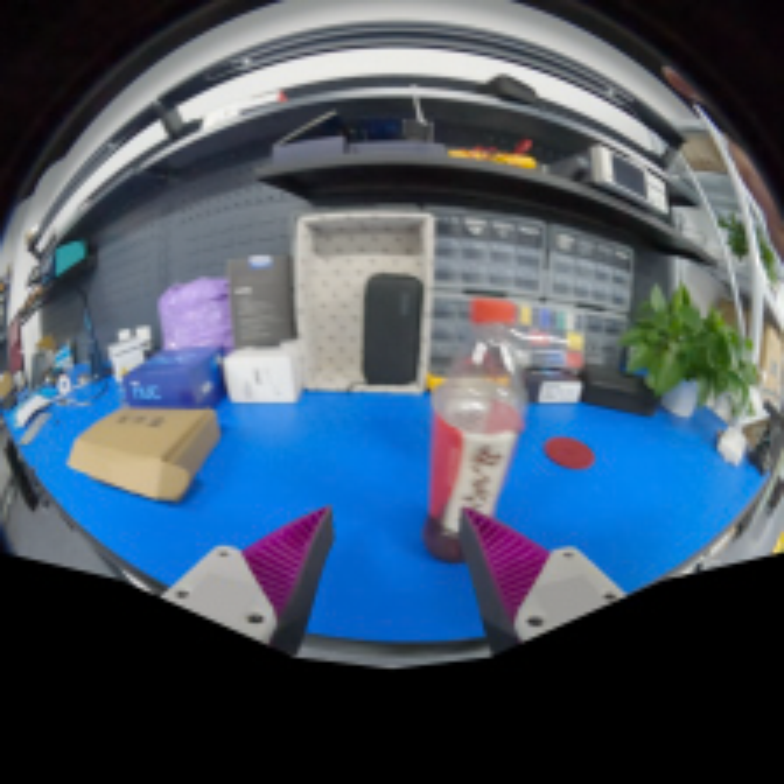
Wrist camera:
In this photo, the way the flat cardboard box at (145, 449) must go, left or right, to reach the small red disc at (575, 449) is right.
In this photo, the way the flat cardboard box at (145, 449) must go, left or right, to reach the dark panel at (369, 302) is right.
Since the white bin at (257, 369) won't move, the small red disc at (575, 449) must go to the left in the image to meet it.
For the flat cardboard box at (145, 449) versus the dark panel at (369, 302) in the camera frame, the vertical direction is down.
Toward the small red disc at (575, 449), the dark panel at (369, 302) must move in the image in this vertical direction: down.
the flat cardboard box at (145, 449) is the destination; in depth from the camera, the dark panel at (369, 302) goes closer
